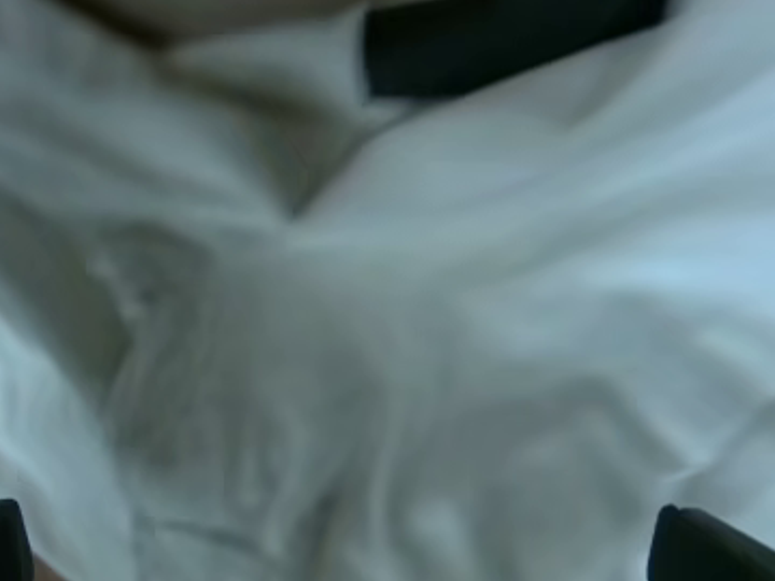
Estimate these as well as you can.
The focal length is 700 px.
**Question:** Do we move right or left to line up with the white garment at (651, 282)?
**Answer:** Right, I think.

**Question:** Going 3 cm along the direction the fingers point: short of the white garment at (651, 282) still? Reply YES or NO.
**Answer:** YES

**Question:** Which way in the onboard image, up or down, gets the tool pointing at the white garment at (651, 282)?
**Answer:** The gripper should go up.

